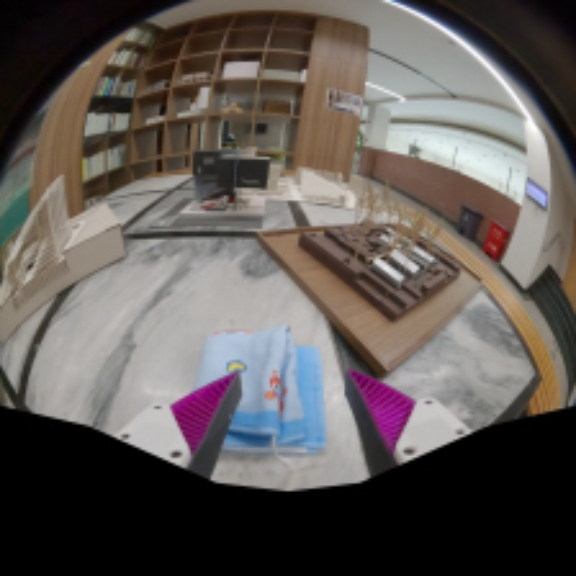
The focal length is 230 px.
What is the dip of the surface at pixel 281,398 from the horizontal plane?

60°

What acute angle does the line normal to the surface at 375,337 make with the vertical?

0°

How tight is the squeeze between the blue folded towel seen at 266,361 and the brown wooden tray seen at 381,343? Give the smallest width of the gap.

10.1 cm

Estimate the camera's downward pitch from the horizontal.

37°

